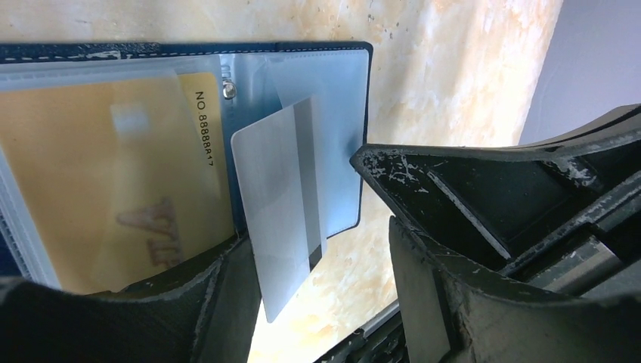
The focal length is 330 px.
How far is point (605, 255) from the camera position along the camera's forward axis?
105 millimetres

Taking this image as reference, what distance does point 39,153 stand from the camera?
0.08m

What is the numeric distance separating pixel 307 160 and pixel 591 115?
47.2cm

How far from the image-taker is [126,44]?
0.284ft

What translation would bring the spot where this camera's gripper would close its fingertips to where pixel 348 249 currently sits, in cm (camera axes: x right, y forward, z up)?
(1.4, 6.3, -2.5)

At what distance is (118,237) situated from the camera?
99 mm

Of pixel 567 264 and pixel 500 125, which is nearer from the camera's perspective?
pixel 567 264

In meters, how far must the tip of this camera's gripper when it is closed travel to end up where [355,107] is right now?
0.06

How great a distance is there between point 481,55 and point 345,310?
23.2 centimetres

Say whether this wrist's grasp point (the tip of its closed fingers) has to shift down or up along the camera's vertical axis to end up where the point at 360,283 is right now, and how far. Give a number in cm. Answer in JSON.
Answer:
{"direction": "down", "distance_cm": 5.5}

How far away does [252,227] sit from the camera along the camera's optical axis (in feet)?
0.38

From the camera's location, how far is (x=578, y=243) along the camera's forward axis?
0.358ft

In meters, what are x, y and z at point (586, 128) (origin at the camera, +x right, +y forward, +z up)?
(0.112, 0.139, 0.023)

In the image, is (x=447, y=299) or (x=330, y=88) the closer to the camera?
(x=447, y=299)

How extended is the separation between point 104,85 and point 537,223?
149mm

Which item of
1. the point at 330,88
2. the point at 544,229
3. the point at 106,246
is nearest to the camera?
the point at 106,246

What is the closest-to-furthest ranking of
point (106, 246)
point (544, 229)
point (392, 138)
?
point (106, 246), point (544, 229), point (392, 138)

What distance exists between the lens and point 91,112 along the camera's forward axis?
8.5cm

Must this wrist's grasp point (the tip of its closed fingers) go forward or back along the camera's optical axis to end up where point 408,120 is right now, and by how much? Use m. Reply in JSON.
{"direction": "forward", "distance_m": 0.071}

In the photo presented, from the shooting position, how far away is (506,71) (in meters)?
0.33

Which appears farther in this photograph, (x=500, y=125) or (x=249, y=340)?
(x=500, y=125)

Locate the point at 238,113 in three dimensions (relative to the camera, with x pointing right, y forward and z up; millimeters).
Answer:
(-31, 116, 24)

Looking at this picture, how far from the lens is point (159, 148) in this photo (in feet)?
0.33

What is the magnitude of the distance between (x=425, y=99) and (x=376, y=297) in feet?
0.52

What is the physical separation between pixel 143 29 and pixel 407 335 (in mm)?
122

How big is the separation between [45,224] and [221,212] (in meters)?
0.05

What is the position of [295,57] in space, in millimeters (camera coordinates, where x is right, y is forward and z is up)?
(-12, 125, 48)
